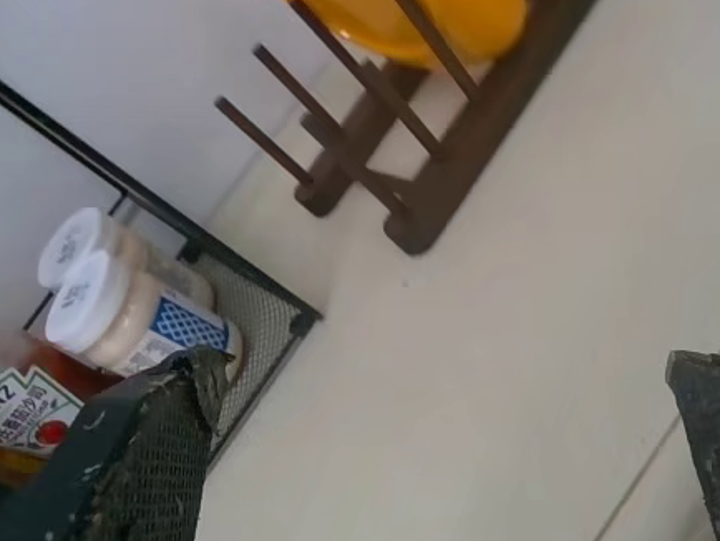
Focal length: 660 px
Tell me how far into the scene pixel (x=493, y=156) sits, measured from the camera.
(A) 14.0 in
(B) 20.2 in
A
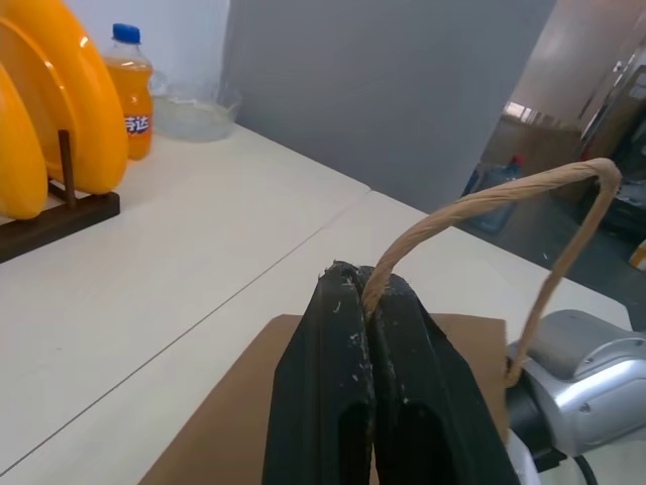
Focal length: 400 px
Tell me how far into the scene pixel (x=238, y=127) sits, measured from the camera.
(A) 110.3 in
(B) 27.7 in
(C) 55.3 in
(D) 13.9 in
B
